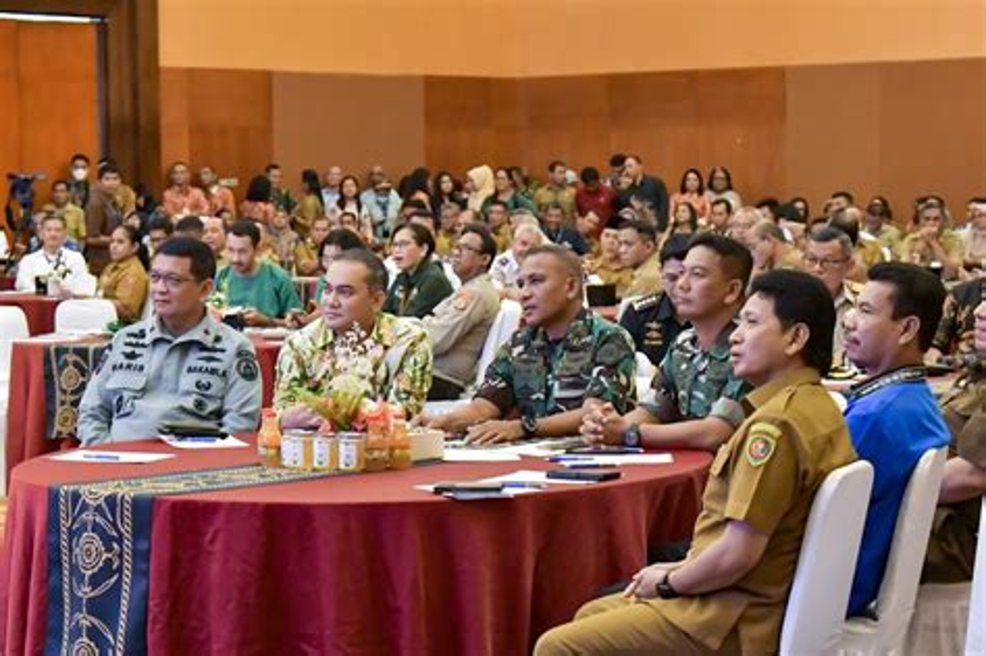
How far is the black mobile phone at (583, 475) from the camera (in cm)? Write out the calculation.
Edge pixels: (545, 475), (620, 475)
Real size across the view ≈ 18.6 cm
Apparent size = 620 - 545 = 75 px
Focal length ≈ 2020 px
Distance = focal length * real size / apparent size = 2020 * 18.6 / 75 = 501.0 cm
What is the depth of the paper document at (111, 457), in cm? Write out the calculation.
Edge pixels: (50, 456), (173, 455)
Real size across the view ≈ 33.3 cm
Apparent size = sqrt((173 - 50)^2 + (456 - 455)^2) = 123 px
Distance = focal length * real size / apparent size = 2020 * 33.3 / 123 = 546.9 cm
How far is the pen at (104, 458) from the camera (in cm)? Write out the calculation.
Edge pixels: (82, 458), (121, 458)
Real size across the view ≈ 10.6 cm
Apparent size = 121 - 82 = 39 px
Distance = focal length * real size / apparent size = 2020 * 10.6 / 39 = 549.0 cm
